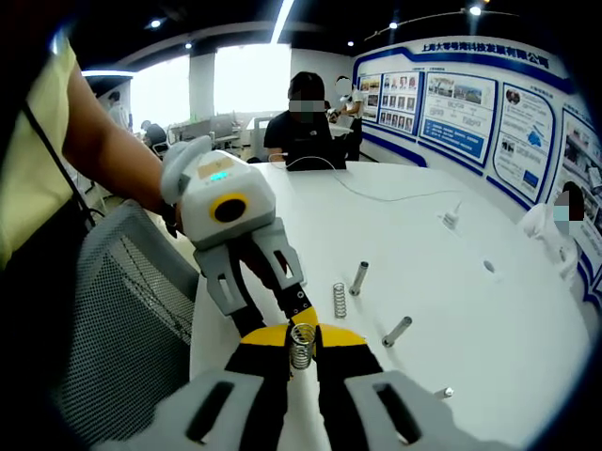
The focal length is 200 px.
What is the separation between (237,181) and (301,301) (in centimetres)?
10.3

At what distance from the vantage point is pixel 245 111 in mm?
3744

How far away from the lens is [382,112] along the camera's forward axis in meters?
3.043

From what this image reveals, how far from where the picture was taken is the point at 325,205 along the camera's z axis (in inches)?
19.18

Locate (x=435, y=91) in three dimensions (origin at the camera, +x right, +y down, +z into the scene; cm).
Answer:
(175.9, -188.3, 169.5)

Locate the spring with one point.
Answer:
[301, 347]

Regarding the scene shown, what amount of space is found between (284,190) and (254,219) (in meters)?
0.409

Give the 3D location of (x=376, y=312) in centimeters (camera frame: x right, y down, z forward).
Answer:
(10.1, 11.2, 24.8)

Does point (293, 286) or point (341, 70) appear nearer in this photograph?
point (293, 286)

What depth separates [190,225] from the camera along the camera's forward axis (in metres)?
0.125

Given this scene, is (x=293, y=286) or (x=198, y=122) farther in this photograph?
(x=198, y=122)

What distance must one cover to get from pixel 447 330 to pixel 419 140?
3.005 metres

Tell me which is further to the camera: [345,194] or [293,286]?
[345,194]

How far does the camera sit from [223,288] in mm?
153

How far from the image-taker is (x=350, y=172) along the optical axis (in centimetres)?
70.7

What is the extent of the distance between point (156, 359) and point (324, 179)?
2.054ft

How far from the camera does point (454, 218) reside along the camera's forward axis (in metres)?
0.412

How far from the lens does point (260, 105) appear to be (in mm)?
3738
